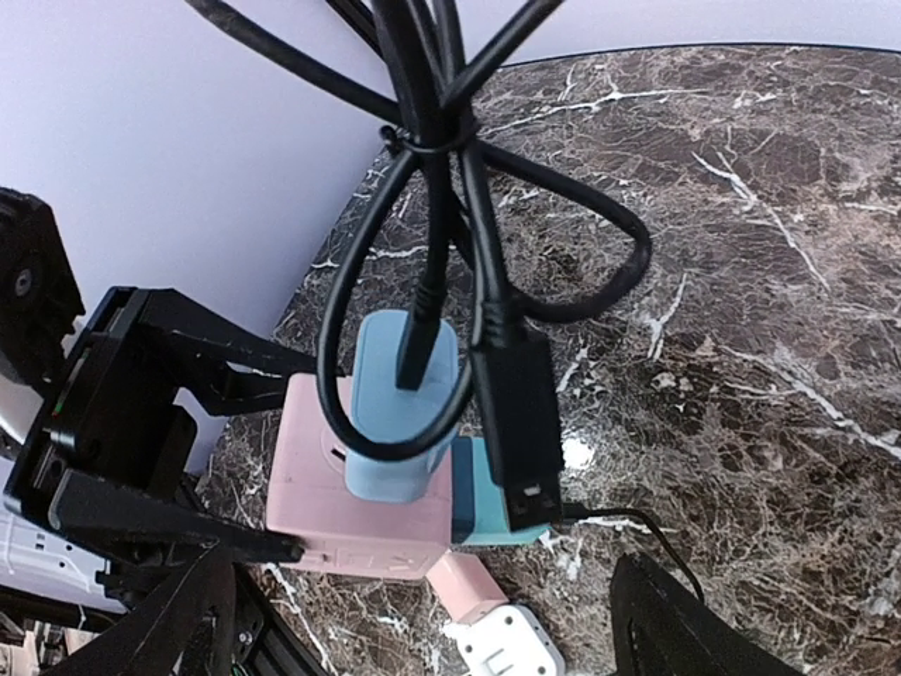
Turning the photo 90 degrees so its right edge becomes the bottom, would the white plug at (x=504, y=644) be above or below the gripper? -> Below.
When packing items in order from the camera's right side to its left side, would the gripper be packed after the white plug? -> Yes.
